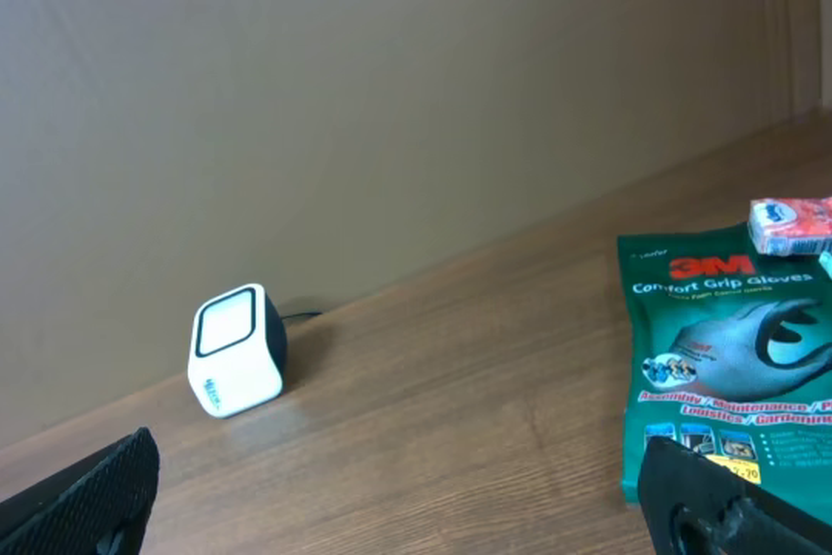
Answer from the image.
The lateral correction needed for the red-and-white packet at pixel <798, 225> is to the right.
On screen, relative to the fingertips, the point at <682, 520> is lower.
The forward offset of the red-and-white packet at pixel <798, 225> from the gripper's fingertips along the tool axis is 11.1 inches.
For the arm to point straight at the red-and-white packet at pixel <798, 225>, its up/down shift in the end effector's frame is 1.9 inches down.
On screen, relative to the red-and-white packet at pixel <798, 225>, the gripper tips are lower.
